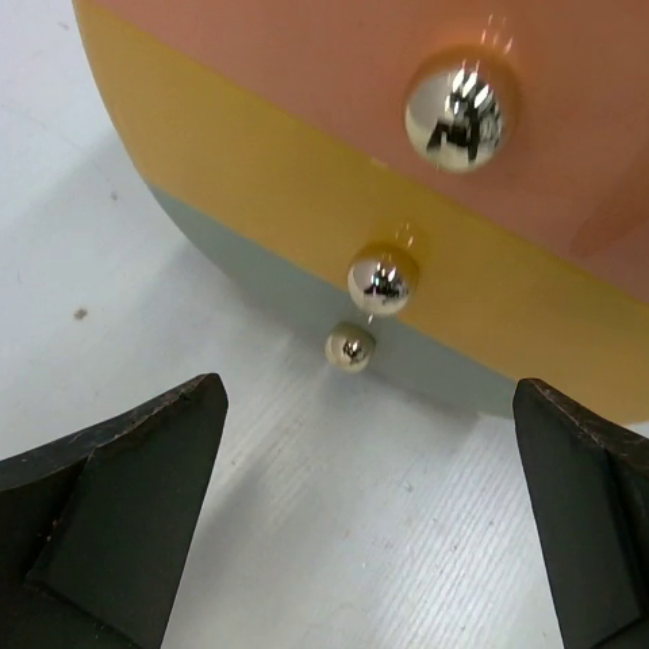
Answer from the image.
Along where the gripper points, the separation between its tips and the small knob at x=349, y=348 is 61mm.
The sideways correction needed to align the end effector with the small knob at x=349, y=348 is 11mm to the left.
